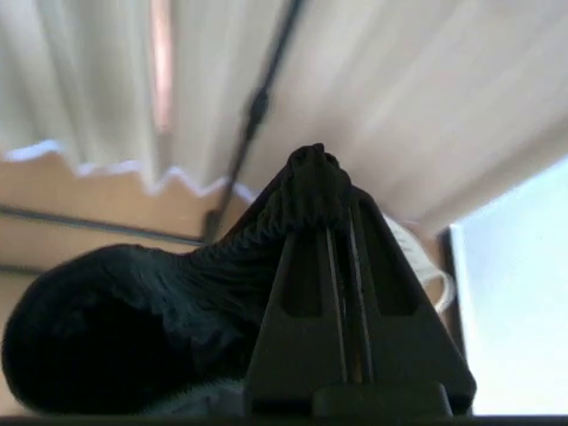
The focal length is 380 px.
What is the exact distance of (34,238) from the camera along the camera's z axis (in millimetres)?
1142

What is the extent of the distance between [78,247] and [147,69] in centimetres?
61.1

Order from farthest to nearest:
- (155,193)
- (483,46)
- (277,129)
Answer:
1. (155,193)
2. (277,129)
3. (483,46)

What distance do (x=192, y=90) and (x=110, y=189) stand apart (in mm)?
509

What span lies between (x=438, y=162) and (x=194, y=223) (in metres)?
0.792

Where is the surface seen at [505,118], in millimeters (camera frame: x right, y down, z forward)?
(551, -232, 917)

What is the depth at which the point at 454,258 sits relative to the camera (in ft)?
4.697

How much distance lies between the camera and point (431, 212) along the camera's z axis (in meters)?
1.437

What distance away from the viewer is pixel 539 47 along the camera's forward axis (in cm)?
72.2

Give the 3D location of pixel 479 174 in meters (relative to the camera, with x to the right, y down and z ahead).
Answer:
(0.615, -0.120, 1.167)

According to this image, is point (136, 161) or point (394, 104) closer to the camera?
point (394, 104)

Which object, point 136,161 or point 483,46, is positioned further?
point 136,161

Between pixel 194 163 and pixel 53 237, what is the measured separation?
0.456 m

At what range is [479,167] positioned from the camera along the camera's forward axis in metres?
1.126

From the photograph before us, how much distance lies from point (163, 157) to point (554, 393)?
50.59 inches

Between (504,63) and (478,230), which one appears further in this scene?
(478,230)

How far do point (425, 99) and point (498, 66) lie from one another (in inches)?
6.40

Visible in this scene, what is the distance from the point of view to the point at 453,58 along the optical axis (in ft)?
2.509

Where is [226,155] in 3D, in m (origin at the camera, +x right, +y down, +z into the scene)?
(-0.170, -0.176, 1.203)

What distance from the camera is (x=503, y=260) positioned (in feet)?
4.000

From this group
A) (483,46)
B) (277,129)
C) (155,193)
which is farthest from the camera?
(155,193)

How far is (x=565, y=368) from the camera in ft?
3.175

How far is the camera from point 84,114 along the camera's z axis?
39.52 inches
